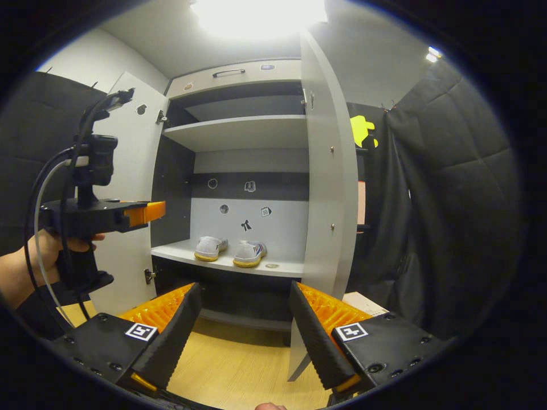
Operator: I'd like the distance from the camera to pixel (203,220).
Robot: 72cm.
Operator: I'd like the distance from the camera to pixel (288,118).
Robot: 44cm.
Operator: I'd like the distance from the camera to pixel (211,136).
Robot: 57cm.
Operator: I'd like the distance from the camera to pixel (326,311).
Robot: 10cm.
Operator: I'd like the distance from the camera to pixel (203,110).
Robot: 59cm.
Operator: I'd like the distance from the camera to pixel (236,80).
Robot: 44cm.
